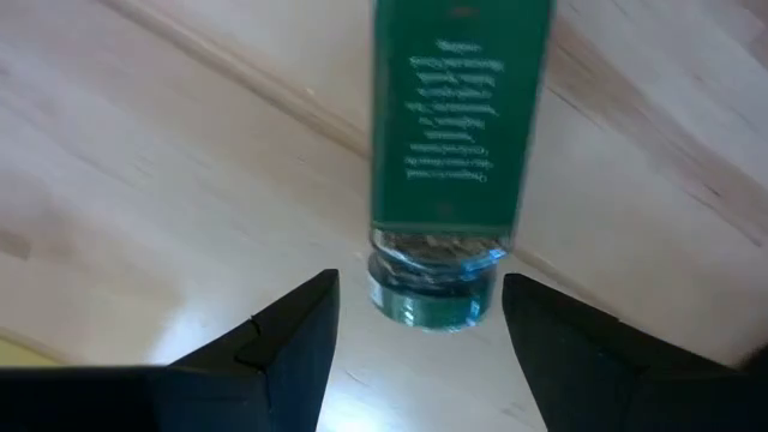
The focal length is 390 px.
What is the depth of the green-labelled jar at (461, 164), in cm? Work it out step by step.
True size ≈ 4.0 cm
Edges: (371, 162), (524, 166)
Apparent size = √((524 − 371)² + (166 − 162)²) = 153 px
Distance from the camera = focal length × true size ÷ apparent size = 390 × 4.0 ÷ 153 = 10.2 cm
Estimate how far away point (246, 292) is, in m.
0.17
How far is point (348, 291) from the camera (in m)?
0.17
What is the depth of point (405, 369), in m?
0.19
